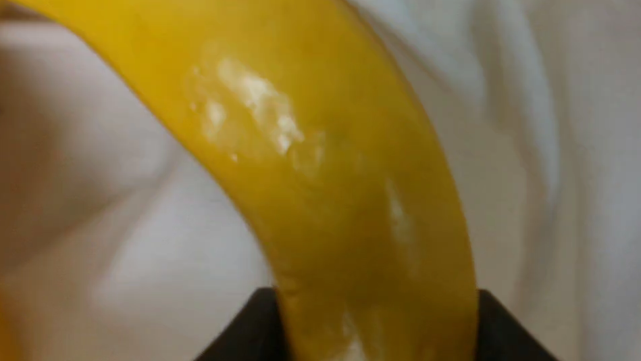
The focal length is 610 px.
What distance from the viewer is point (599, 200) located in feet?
0.658

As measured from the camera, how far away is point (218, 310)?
0.697 feet

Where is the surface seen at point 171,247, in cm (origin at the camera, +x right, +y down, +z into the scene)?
(-5.1, 2.3, 21.4)

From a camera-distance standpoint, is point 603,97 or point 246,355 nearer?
point 246,355

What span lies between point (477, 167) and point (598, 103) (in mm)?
45

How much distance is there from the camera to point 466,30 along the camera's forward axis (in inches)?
7.91

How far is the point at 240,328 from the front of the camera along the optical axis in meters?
0.099

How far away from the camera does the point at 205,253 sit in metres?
0.213

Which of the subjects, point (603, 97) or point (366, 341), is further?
point (603, 97)

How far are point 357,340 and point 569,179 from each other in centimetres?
14.1

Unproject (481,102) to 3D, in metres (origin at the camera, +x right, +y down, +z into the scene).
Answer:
(0.055, -0.027, 0.206)

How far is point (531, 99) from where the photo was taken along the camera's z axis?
20.1 cm

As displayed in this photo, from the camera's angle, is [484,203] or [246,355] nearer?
[246,355]

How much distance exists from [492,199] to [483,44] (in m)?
0.053

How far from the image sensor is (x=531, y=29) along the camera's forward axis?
7.91 inches

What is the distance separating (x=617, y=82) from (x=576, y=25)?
0.077 ft

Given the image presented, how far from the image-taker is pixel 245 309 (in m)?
0.106
